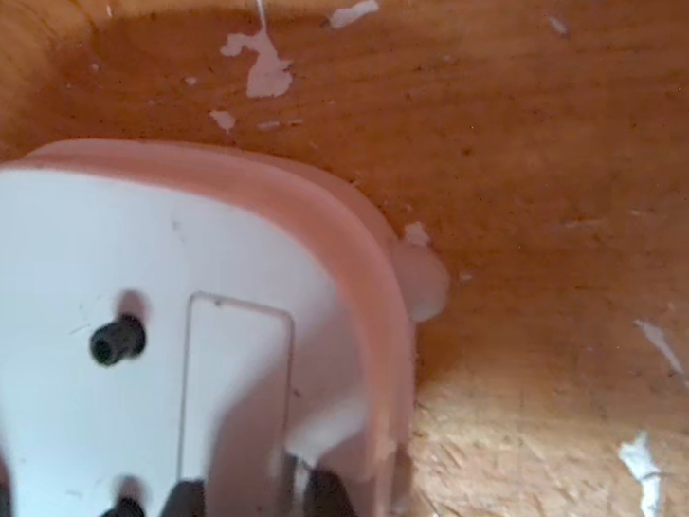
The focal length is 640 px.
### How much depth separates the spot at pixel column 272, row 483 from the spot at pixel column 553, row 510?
3 centimeters

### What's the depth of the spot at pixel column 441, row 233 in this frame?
13 centimeters

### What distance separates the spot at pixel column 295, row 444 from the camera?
10 centimeters

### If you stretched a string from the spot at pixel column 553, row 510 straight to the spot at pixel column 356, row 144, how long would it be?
7 centimeters

